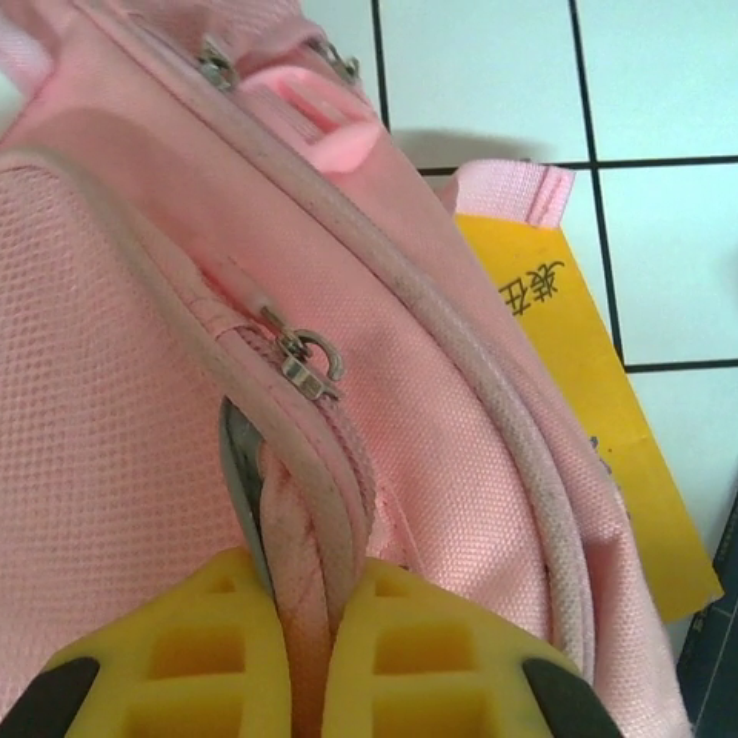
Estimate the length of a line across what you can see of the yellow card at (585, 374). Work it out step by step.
Physical span ≈ 19.1 cm
Opposite edges: (507, 222), (705, 604)
Span in pixels = sqrt((705 - 507)^2 + (604 - 222)^2) = 430 px
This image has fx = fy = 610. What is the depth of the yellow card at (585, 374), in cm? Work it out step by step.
Distance from the camera = focal length * physical span / span in pixels = 610 * 19.1 / 430 = 27.1 cm
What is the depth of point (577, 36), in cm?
30.2
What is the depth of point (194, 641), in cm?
7.1
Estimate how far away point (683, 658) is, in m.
0.265
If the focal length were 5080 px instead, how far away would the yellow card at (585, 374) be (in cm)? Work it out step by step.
Distance from the camera = focal length * physical span / span in pixels = 5080 * 19.1 / 430 = 225.6 cm
